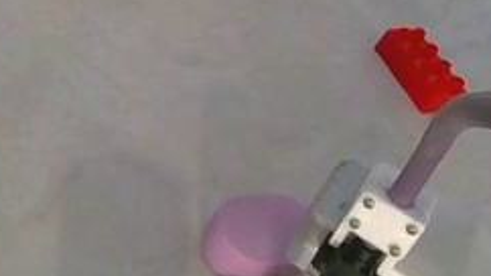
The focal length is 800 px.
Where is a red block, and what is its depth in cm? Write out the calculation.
Location: (429, 78)
Endpoints: (400, 83), (438, 52)
Size in pixels = sqrt((438 - 400)^2 + (83 - 52)^2) = 49 px
Actual size ≈ 3.4 cm
Depth = focal length * actual size / size in pixels = 800 * 3.4 / 49 = 55.5 cm
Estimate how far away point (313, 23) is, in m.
0.566
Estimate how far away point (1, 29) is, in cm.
43.6
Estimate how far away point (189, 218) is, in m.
0.398
